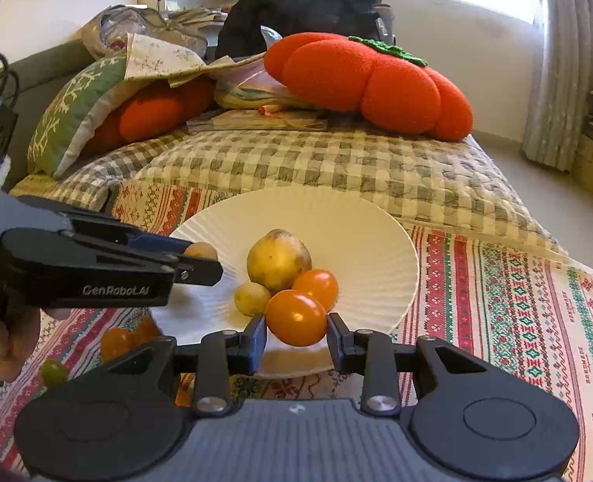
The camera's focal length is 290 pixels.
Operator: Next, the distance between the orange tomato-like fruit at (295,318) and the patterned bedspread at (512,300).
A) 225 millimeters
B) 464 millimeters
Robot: A) 225 millimeters
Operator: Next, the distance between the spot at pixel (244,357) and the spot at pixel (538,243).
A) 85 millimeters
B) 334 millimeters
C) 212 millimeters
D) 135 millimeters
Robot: B) 334 millimeters
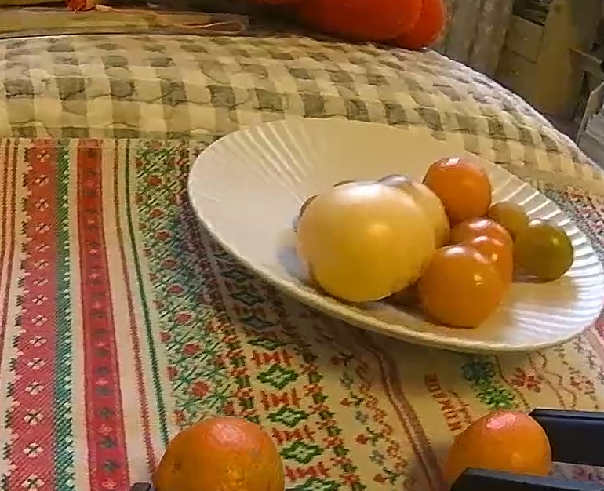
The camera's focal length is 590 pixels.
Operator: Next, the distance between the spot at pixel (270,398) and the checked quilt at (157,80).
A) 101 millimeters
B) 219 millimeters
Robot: B) 219 millimeters
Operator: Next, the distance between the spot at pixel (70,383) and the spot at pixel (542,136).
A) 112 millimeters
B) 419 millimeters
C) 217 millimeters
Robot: B) 419 millimeters
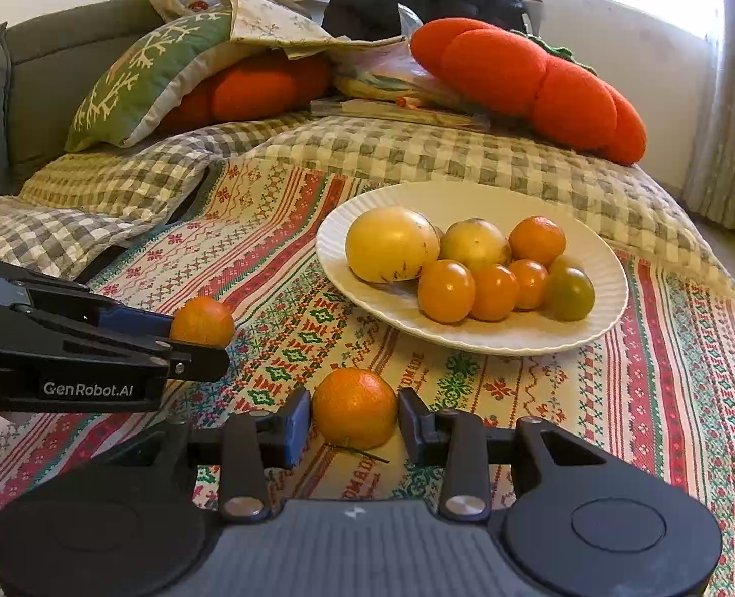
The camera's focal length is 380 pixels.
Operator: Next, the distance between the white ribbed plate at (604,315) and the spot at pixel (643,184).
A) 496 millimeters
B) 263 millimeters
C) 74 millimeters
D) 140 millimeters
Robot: B) 263 millimeters
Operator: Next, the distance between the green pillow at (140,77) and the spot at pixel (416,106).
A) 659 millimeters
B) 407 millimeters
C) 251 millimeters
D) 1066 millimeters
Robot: B) 407 millimeters
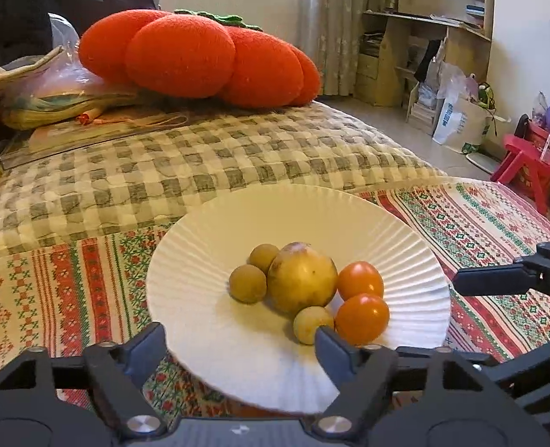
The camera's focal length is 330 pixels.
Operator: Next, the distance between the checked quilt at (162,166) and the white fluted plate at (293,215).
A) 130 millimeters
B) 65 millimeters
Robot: A) 130 millimeters
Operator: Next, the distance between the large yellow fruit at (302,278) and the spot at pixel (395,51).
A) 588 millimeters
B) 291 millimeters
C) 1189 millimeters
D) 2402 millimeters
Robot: D) 2402 millimeters
